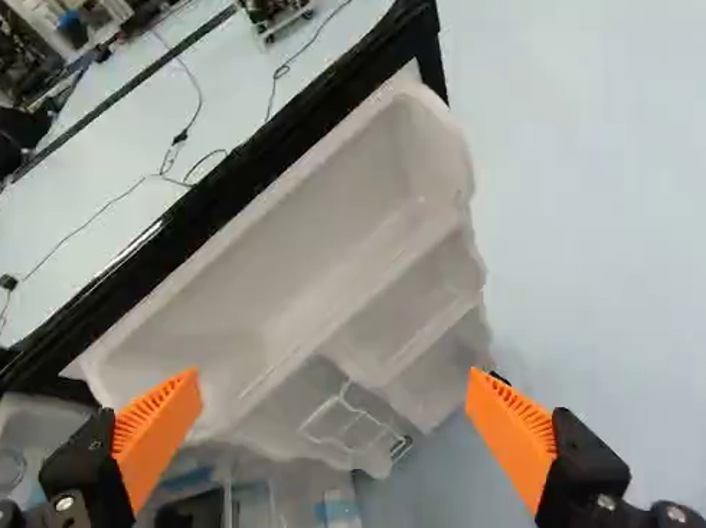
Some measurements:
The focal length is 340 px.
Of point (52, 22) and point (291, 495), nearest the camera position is point (291, 495).
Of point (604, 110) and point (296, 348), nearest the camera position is point (296, 348).
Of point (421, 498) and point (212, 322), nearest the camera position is point (212, 322).
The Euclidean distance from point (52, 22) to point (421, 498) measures 285 inches.
